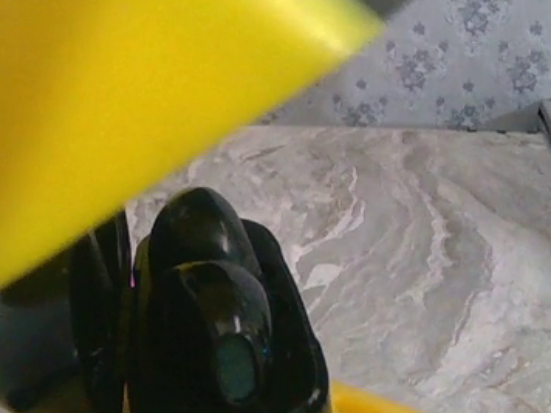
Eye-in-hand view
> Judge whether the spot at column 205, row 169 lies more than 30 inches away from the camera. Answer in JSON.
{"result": false}
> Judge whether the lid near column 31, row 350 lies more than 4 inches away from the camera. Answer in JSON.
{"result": false}
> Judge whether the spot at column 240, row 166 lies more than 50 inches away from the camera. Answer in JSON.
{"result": false}
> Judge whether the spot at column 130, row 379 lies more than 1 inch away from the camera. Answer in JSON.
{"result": true}
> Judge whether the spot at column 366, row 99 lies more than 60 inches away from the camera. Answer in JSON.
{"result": false}
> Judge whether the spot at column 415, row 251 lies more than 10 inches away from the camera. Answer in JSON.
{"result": true}
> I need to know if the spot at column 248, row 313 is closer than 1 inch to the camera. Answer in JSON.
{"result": false}
